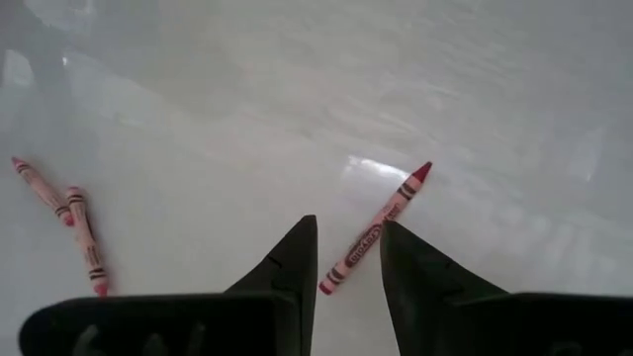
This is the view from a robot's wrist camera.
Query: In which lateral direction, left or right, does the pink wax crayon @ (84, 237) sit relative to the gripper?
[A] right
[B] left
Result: B
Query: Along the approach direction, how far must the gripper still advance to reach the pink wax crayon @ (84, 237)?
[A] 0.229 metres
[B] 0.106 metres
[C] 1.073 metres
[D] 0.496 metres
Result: B
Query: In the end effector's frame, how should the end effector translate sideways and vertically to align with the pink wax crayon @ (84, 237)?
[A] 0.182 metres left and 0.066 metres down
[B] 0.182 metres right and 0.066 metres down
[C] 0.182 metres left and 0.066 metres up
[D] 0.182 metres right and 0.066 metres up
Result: A
